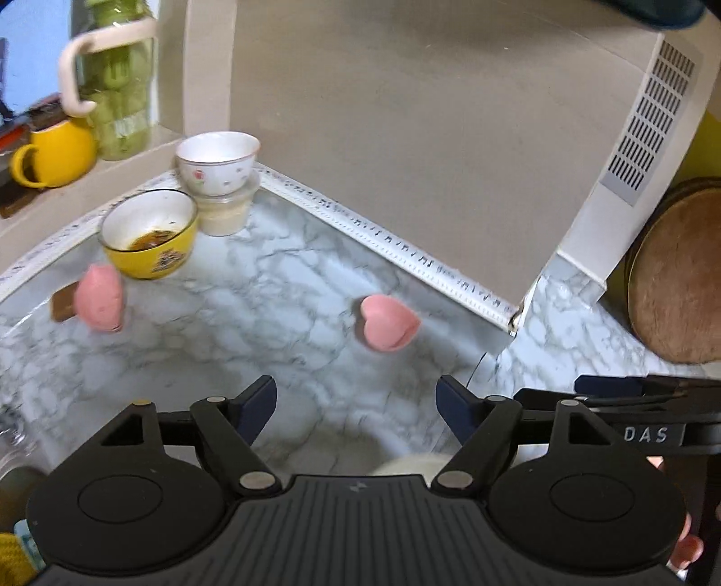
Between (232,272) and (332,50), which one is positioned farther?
(232,272)

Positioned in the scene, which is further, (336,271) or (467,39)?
(336,271)

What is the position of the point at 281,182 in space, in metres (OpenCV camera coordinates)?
(-0.107, -0.167, 0.454)

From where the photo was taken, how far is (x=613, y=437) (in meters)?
0.063

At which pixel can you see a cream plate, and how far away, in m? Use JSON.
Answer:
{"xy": [412, 464], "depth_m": 0.288}

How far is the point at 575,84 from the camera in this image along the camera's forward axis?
0.627 ft

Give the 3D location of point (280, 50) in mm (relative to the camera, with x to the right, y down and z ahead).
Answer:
(-95, -308, 326)

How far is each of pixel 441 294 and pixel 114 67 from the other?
1.630 feet

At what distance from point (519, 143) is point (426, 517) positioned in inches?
11.87

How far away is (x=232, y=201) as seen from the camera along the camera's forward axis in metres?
0.403

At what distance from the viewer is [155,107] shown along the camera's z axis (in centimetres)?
40.3

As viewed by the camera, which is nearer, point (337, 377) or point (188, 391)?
point (188, 391)

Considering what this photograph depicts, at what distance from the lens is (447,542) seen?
4.1 cm

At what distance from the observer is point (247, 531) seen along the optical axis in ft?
0.140

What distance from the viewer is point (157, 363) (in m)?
0.304

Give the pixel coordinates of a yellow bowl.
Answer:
(151, 239)

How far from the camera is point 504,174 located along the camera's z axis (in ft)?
0.917

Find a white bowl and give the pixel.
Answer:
(219, 158)

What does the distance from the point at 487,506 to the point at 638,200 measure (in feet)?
1.828

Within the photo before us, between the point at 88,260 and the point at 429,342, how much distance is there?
459 mm
